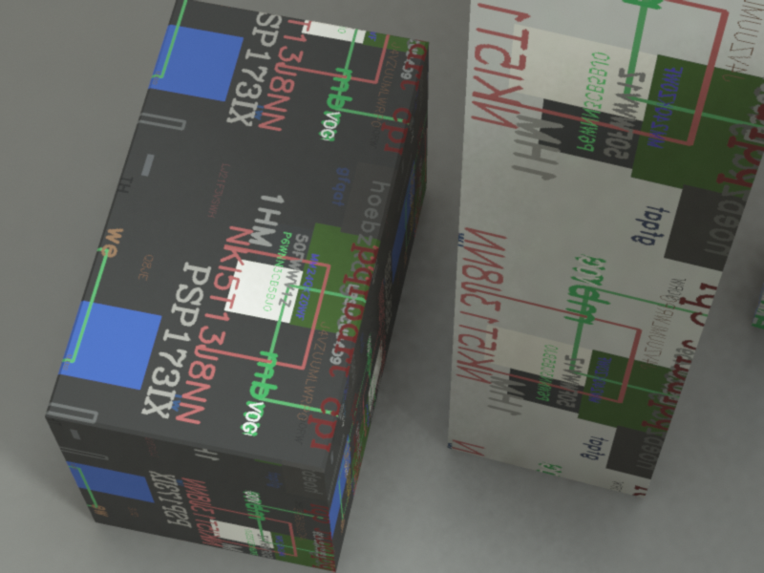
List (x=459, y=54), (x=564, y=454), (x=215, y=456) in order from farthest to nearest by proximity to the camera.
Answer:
(x=459, y=54)
(x=564, y=454)
(x=215, y=456)

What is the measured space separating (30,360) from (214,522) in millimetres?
80

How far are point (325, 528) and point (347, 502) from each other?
27mm

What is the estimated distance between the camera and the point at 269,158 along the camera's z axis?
1.481ft

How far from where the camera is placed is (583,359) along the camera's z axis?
16.76 inches

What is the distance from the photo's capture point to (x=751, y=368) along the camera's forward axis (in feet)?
1.67

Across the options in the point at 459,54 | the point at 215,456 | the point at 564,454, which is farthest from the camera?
the point at 459,54

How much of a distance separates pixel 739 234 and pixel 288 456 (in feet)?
0.56

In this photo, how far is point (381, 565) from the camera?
0.49 meters

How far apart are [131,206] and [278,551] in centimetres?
9.9

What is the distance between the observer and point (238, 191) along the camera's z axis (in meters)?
0.45

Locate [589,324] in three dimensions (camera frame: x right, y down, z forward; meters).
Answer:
(0.045, 0.008, 0.408)

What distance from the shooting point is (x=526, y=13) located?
12.17 inches

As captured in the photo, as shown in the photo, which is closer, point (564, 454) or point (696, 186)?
point (696, 186)

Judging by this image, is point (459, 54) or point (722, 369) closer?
point (722, 369)

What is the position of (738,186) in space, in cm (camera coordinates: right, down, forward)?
(6.5, -1.8, 34.0)

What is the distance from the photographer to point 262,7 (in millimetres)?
562

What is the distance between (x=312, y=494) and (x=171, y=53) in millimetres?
116

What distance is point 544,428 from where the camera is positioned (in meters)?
0.47

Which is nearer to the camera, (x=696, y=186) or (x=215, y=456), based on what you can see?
(x=696, y=186)

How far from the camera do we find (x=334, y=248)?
44.1 centimetres

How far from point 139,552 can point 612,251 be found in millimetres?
176

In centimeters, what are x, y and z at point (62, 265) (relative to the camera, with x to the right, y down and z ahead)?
(-9.0, -0.6, 52.6)
